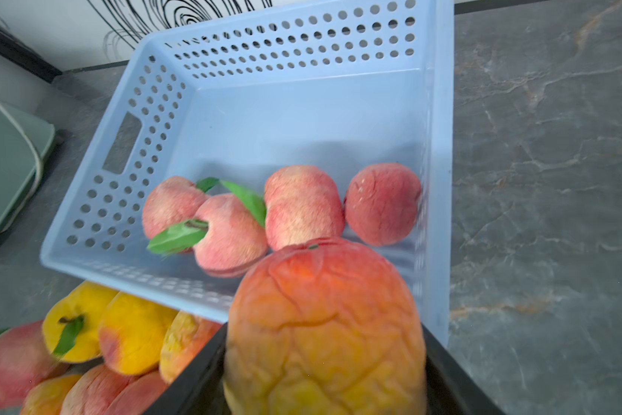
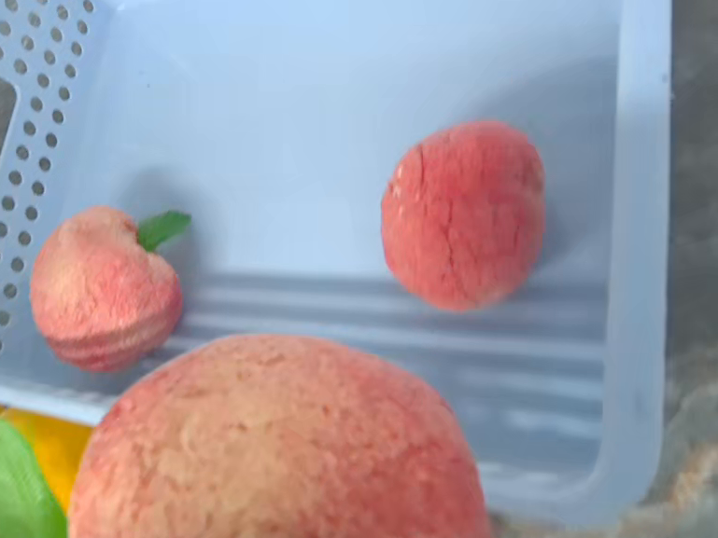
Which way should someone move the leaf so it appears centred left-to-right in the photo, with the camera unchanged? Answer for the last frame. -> right
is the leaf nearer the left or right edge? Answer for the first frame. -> left
